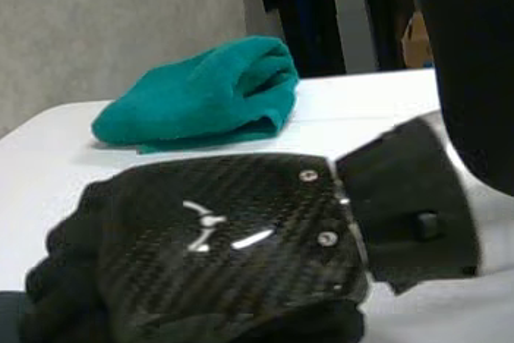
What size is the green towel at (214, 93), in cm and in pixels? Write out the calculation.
True span: about 22.2 cm
Endpoints: (106, 108), (296, 82)
Span in the image = sqrt((296 - 106)^2 + (108 - 82)^2) = 192 px
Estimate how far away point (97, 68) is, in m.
1.089
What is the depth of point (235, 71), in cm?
59.5
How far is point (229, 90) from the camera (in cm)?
58.6
